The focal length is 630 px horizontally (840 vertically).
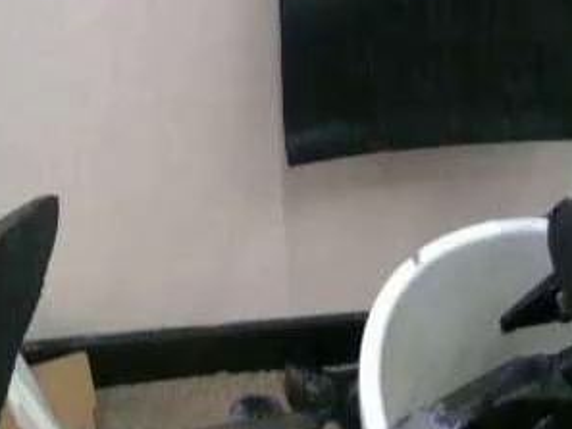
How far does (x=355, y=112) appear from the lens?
572 millimetres

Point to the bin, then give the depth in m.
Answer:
(457, 312), 0.395 m

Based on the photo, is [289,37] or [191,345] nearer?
[289,37]

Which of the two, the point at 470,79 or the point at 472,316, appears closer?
the point at 472,316

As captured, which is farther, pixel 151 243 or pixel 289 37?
pixel 151 243

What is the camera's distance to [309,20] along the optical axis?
538 mm

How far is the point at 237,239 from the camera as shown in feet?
2.127

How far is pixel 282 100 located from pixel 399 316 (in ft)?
0.800

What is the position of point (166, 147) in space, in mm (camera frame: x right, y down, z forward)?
(-114, -49, 598)

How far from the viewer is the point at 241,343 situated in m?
0.693

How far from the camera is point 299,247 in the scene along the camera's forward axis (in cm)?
66.3

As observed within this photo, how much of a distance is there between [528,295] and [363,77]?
220 mm

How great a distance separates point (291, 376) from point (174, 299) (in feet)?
0.480

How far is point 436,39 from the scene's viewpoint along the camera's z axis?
561 millimetres

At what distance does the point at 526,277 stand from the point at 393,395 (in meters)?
0.119

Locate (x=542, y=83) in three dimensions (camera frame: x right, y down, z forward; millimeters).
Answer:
(237, -91, 589)

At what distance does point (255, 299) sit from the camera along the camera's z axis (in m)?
0.680

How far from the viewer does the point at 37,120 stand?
0.570 m
